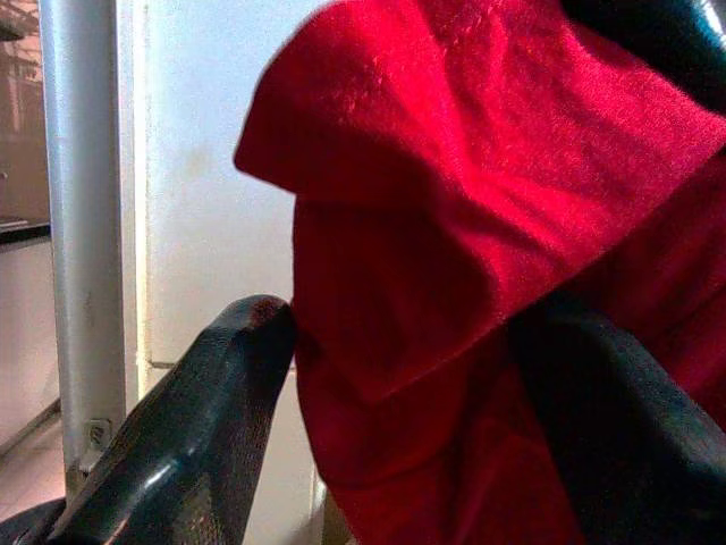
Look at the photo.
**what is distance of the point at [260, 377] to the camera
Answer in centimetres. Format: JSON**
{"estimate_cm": 8.0}

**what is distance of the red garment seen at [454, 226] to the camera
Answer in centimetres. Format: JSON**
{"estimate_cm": 6.1}

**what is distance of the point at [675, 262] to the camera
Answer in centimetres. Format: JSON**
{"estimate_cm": 8.0}

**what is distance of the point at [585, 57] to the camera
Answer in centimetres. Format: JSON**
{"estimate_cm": 6.8}

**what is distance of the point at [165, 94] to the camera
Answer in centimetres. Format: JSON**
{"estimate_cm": 25.6}

